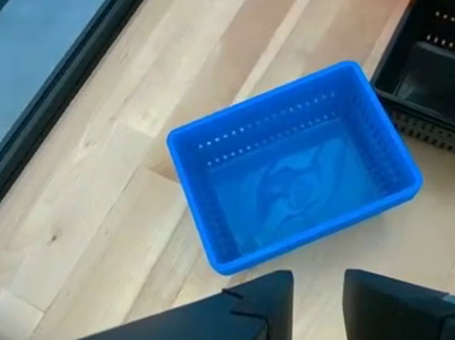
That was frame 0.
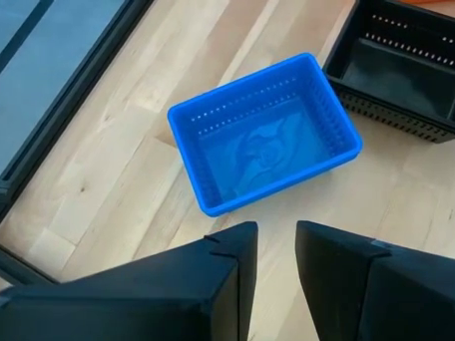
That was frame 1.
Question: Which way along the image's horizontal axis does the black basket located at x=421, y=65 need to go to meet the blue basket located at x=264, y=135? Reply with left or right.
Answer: left

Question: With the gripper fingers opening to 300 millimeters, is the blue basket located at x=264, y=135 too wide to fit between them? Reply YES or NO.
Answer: NO

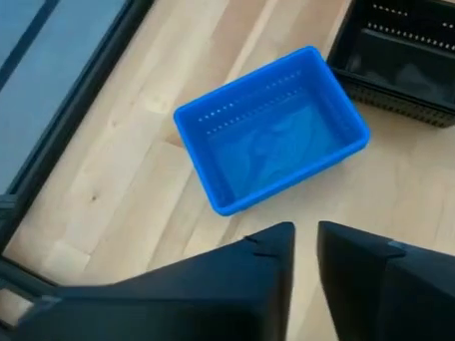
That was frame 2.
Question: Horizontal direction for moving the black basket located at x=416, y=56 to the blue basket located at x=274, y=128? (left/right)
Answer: left

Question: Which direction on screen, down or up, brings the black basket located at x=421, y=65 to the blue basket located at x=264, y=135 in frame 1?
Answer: down

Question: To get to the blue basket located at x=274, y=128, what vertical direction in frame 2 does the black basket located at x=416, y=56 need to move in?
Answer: down

